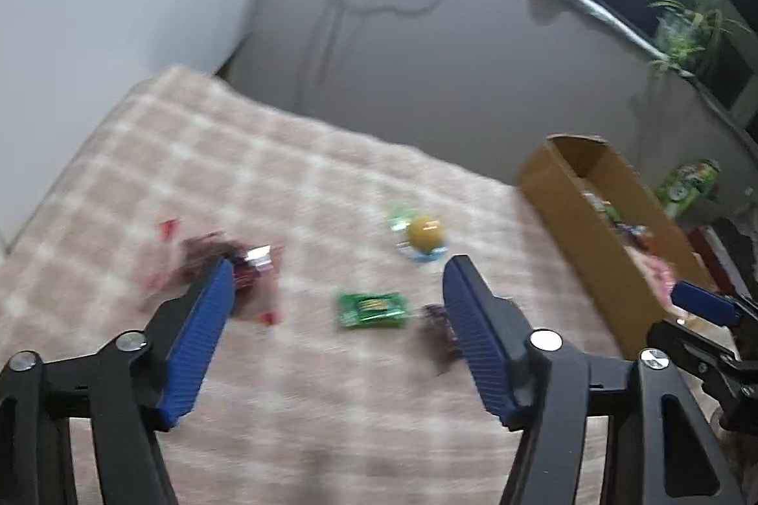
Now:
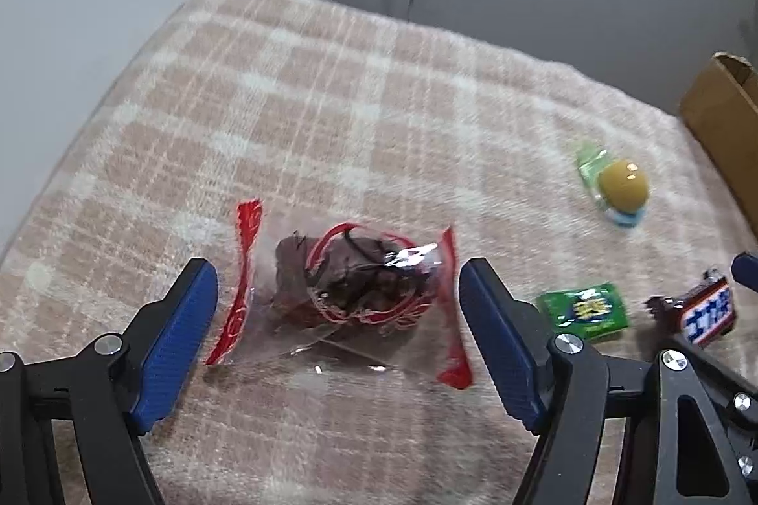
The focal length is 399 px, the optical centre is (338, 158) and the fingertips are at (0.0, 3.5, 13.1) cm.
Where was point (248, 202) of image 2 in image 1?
[171, 220]
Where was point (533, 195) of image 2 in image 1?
[350, 234]
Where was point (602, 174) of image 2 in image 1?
[409, 225]
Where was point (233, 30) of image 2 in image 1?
[168, 112]
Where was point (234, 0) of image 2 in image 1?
[170, 90]
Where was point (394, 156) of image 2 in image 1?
[259, 202]
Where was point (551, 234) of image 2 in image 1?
[358, 259]
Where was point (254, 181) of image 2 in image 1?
[174, 209]
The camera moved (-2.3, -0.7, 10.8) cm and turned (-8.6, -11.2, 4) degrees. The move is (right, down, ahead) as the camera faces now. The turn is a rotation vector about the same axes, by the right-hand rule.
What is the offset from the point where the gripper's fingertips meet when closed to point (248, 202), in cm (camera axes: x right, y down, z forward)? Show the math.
Same point in image 1: (171, 220)
Lens distortion: too large to triangulate
Depth ~ 13.7 cm
Right of the camera = (x - centre x) * depth / focal length = (248 - 338) * 13.7 / 399 = -3.1 cm
Down from the camera = (y - centre y) * depth / focal length = (202 - 158) * 13.7 / 399 = 1.5 cm
From the fingertips = (right, down, depth) - fingertips = (-3.1, 1.5, 13.7) - (0.0, 3.5, 13.1) = (-3.1, -2.0, 0.6) cm
Between the fingers? maybe
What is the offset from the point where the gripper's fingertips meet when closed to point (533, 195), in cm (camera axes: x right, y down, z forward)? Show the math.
Same point in image 1: (350, 234)
Lens distortion: too large to triangulate
Depth ~ 16.0 cm
Right of the camera ~ 8.6 cm
Down from the camera ~ 1.6 cm
From the fingertips = (right, down, depth) - fingertips = (8.6, 1.6, 16.0) - (0.0, 3.5, 13.1) = (8.6, -1.9, 2.9) cm
Between the fingers? no
